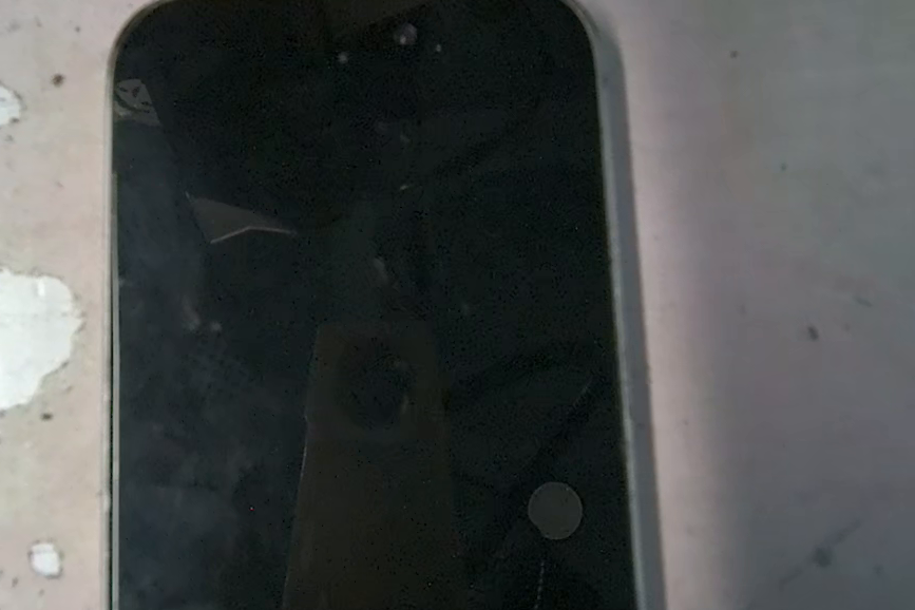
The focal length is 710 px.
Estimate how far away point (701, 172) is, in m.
0.113
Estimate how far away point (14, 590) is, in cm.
10.0
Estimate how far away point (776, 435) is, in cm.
10.9
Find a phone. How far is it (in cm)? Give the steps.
Position in the image: (381, 470)
Edge pixels: (113, 437), (641, 437)
Size in pixels = 641 - 113 = 528 px
Real size ~ 7.2 cm
Depth = focal length * real size / size in pixels = 710 * 7.2 / 528 = 9.7 cm
